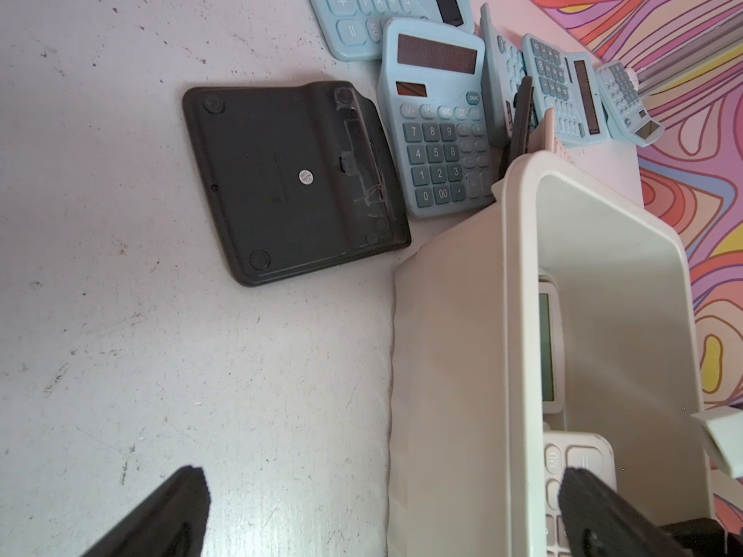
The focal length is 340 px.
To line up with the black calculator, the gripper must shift left.
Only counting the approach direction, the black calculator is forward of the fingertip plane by 0.167 m.
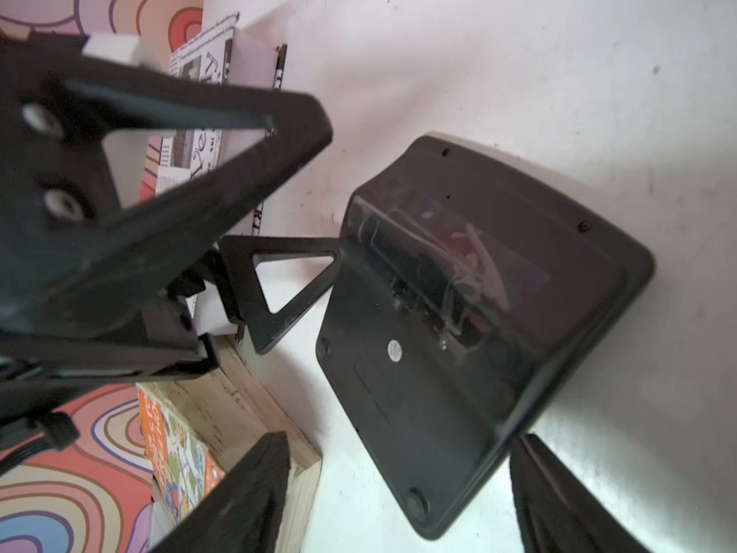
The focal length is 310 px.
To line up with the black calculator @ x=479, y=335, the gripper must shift right.
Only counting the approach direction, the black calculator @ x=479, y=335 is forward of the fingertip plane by 0.025 m.
